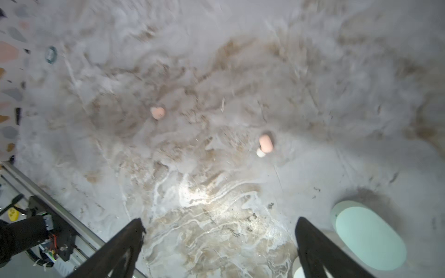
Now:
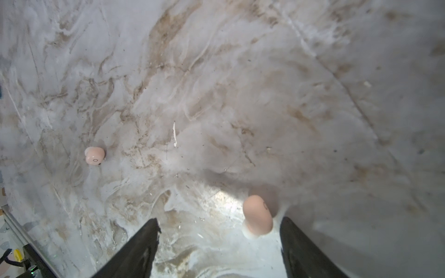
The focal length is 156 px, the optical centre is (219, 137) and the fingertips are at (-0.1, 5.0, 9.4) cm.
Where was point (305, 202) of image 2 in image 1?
[288, 139]
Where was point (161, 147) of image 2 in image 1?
[212, 111]
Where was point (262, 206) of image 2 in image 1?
[269, 139]
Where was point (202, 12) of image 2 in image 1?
[251, 47]
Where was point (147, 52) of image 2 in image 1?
[214, 58]
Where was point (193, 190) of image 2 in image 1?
[229, 136]
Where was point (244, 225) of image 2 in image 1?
[257, 153]
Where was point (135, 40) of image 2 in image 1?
[207, 50]
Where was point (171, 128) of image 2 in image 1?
[221, 100]
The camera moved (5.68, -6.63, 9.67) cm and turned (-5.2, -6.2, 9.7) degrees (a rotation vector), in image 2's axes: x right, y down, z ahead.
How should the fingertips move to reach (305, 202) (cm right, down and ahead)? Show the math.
Match in image 1: (288, 139)
Lens distortion: small
Without the rotation = (288, 139) rotated by (5.2, 6.2, -9.7) degrees = (308, 111)
Disparity in y = 111 - 202 = -91 px
Pixels from centre = 111 - 137 = -26 px
Depth = (focal length * move down - pixels from centre * move ahead) / disparity = (156 * (-6.63) - (-26) * 9.67) / (-91) = (-1034.28 - (-251.42)) / (-91) = -782.86 / (-91) = 8.6 cm
Right of the camera: about 4.8 cm
Down from the camera: about 3.3 cm
Offset = (right, down, depth) - fingertips = (4.8, 3.3, 8.6) - (-0.1, 5.0, 9.4) = (4.9, -1.7, -0.8) cm
Between the fingers? no
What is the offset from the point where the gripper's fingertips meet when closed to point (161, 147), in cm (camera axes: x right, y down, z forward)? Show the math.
Match in image 1: (212, 111)
Lens distortion: small
Without the rotation = (212, 111) rotated by (5.2, 6.2, -9.7) degrees = (223, 96)
Disparity in x = 223 - 161 = 62 px
Pixels from centre = 223 - 219 = 4 px
Depth = (focal length * move right - pixels from centre * move ahead) / disparity = (156 * 5.68 - 4 * 9.67) / 62 = (886.08 - 38.68) / 62 = 847.4 / 62 = 13.7 cm
Right of the camera = (x - centre x) * depth / focal length = (161 - 219) * 13.7 / 156 = -5.1 cm
Down from the camera = (y - centre y) * depth / focal length = (147 - 137) * 13.7 / 156 = 0.9 cm
Offset = (right, down, depth) - fingertips = (-5.1, 0.9, 13.7) - (-0.1, 5.0, 9.4) = (-5.0, -4.1, 4.3) cm
Between the fingers? no
